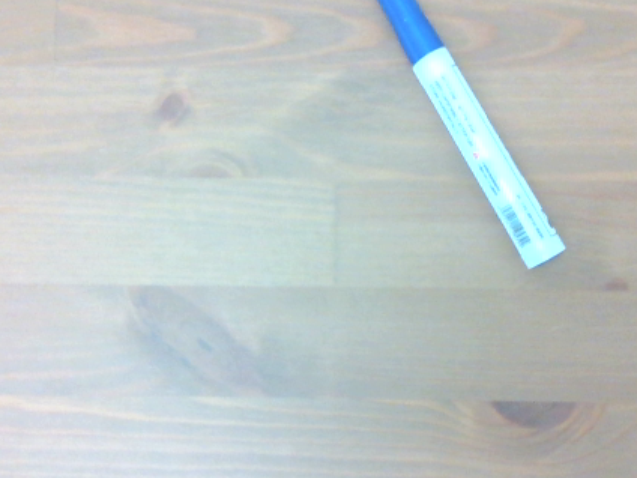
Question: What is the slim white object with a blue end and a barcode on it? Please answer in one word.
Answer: Marker

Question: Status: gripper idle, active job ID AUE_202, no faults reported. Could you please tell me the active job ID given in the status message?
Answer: The active job ID is AUE_202.

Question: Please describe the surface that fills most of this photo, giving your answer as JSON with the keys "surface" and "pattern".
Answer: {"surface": "wooden", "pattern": "visible grain and knots"}

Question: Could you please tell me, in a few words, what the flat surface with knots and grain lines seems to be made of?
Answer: Wooden planks

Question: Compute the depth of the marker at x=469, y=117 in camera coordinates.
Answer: 35.9 cm

